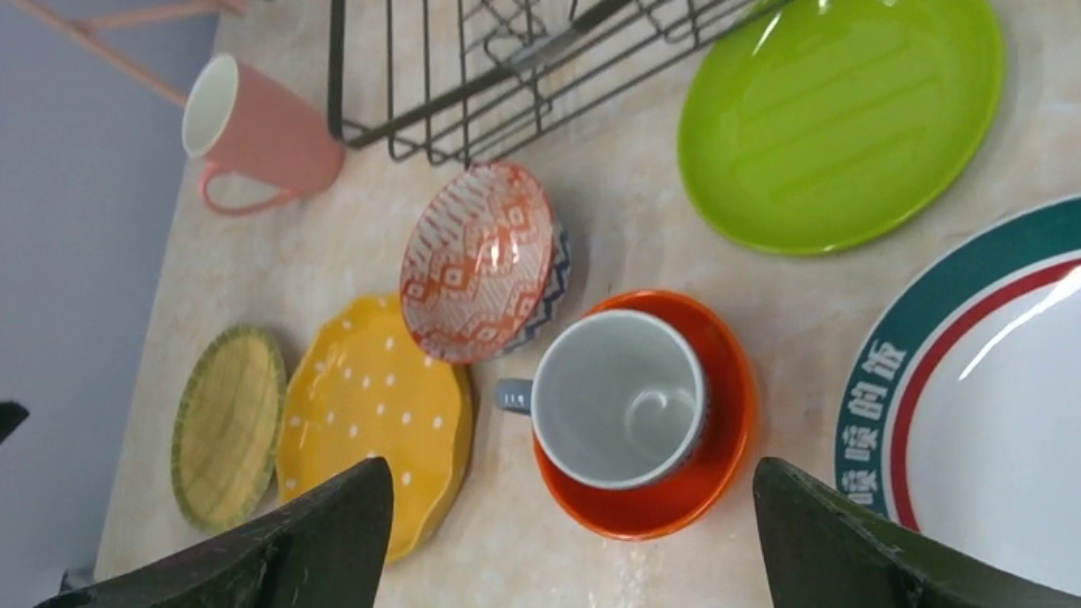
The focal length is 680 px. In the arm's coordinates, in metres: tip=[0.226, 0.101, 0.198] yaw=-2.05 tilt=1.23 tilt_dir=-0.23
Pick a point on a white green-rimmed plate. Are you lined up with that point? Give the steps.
White green-rimmed plate: pixel (1042, 439)
Spot straight below the gripper: (818, 522)
Gap right in the picture ≈ 0.089 m
Gap up in the picture ≈ 0.027 m
Picture right, in the arm's axes = (cos(yaw), sin(yaw)) = (cos(-2.05), sin(-2.05)) = (-0.461, -0.887)
Picture up, in the arm's axes = (-sin(yaw), cos(yaw)) = (0.887, -0.461)
Move = gap right × picture right + gap up × picture up = 0.089 × (-0.461, -0.887) + 0.027 × (0.887, -0.461) = (-0.017, -0.091) m
Target = tip + move = (0.226, 0.101) + (-0.017, -0.091) = (0.209, 0.010) m
Distance to move = √((-0.017)² + (-0.091)²) = 0.093 m
Lined up (within 0.02 m)? 0.093 ≥ 0.02, so no
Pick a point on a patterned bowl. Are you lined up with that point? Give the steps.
Patterned bowl: pixel (482, 279)
Spot straight below the gripper: (818, 522)
Gap right in the picture ≈ -0.193 m
Gap up in the picture ≈ 0.158 m
Picture right, in the arm's axes = (cos(yaw), sin(yaw)) = (cos(-2.05), sin(-2.05)) = (-0.461, -0.887)
Picture up, in the arm's axes = (-sin(yaw), cos(yaw)) = (0.887, -0.461)
Move = gap right × picture right + gap up × picture up = -0.193 × (-0.461, -0.887) + 0.158 × (0.887, -0.461) = (0.229, 0.098) m
Target = tip + move = (0.226, 0.101) + (0.229, 0.098) = (0.455, 0.199) m
Distance to move = √(0.229² + 0.098²) = 0.249 m
Lined up (within 0.02 m)? 0.249 ≥ 0.02, so no
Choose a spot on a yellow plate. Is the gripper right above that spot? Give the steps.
Yellow plate: pixel (378, 403)
Spot straight below the gripper: (818, 522)
Gap right in the picture ≈ -0.296 m
Gap up in the picture ≈ 0.092 m
Picture right, in the arm's axes = (cos(yaw), sin(yaw)) = (cos(-2.05), sin(-2.05)) = (-0.461, -0.887)
Picture up, in the arm's axes = (-sin(yaw), cos(yaw)) = (0.887, -0.461)
Move = gap right × picture right + gap up × picture up = -0.296 × (-0.461, -0.887) + 0.092 × (0.887, -0.461) = (0.218, 0.220) m
Target = tip + move = (0.226, 0.101) + (0.218, 0.220) = (0.444, 0.321) m
Distance to move = √(0.218² + 0.220²) = 0.310 m
Lined up (within 0.02 m)? 0.310 ≥ 0.02, so no
